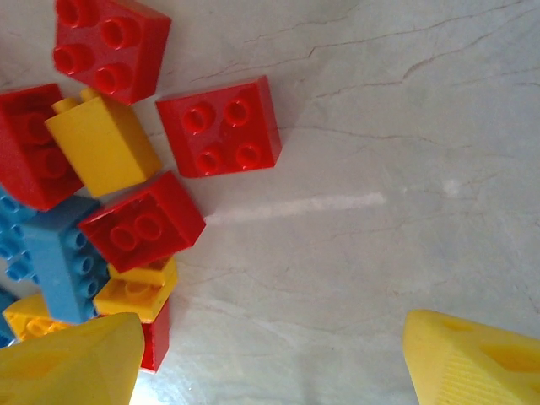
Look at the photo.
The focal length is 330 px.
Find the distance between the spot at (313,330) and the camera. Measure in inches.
about 7.5in
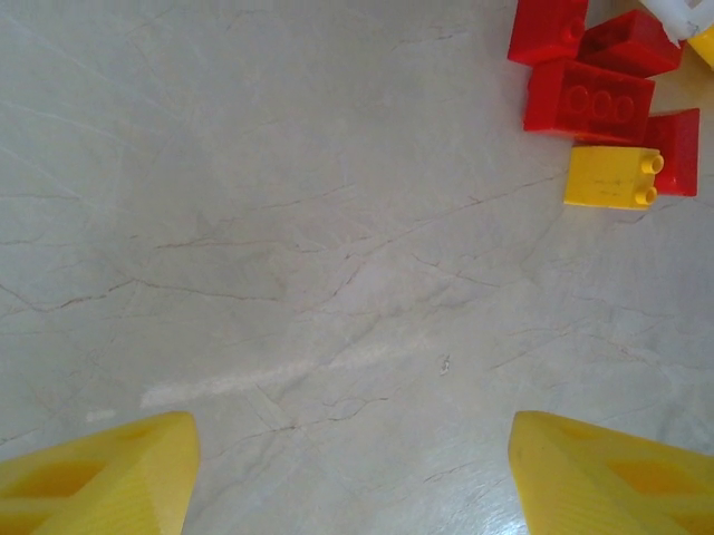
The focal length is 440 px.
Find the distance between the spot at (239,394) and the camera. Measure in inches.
about 8.0in
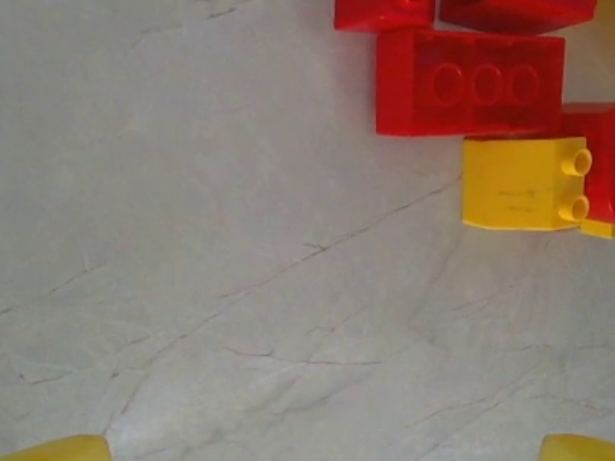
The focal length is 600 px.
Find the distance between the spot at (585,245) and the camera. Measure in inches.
about 10.1in
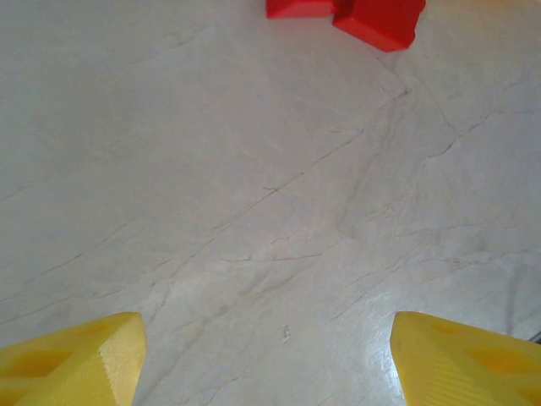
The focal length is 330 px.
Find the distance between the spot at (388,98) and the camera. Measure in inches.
about 7.3in
